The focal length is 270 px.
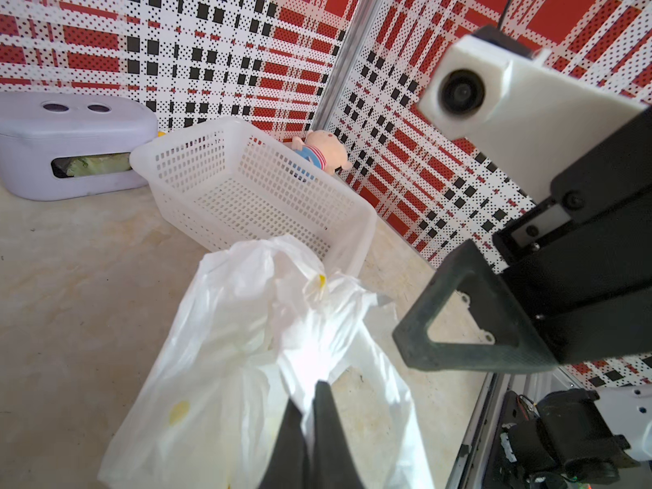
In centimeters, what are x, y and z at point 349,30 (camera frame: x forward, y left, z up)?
(70.7, -5.8, 51.5)

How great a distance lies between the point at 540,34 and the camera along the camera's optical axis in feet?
1.73

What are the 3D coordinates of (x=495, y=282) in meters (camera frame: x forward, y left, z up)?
(0.140, -0.082, -0.017)

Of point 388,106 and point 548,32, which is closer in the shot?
point 548,32

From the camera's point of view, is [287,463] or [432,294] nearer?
[287,463]

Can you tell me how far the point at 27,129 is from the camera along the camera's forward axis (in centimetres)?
30.4

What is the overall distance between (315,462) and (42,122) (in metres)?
0.47

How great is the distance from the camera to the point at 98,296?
32.7 centimetres

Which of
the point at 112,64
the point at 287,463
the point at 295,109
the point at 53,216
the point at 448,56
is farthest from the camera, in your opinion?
the point at 295,109

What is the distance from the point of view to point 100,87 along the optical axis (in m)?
0.43

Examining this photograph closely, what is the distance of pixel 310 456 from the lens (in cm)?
7.1

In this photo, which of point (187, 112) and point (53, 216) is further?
point (187, 112)

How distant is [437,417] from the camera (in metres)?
0.44

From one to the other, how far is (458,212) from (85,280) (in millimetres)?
743

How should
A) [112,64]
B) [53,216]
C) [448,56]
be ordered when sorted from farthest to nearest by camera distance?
[112,64], [53,216], [448,56]

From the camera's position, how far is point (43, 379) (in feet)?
0.85

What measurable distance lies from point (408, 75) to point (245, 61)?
39.0cm

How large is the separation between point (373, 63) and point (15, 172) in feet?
2.45

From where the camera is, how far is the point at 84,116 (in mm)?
353

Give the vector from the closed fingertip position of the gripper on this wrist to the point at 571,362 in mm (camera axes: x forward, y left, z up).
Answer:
(43, -122, -3)

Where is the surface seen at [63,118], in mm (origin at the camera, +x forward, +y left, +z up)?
(334, 342, 154)

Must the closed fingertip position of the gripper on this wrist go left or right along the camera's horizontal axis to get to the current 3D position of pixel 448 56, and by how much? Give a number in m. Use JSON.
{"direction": "right", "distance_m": 0.061}

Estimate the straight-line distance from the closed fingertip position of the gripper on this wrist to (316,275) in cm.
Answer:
4.4

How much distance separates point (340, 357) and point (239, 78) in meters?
0.66

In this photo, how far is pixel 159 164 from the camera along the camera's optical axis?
1.311 ft

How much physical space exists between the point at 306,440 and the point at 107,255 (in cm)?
41.7

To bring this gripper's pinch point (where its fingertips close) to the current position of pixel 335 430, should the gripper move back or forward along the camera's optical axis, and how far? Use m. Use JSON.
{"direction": "back", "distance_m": 0.023}
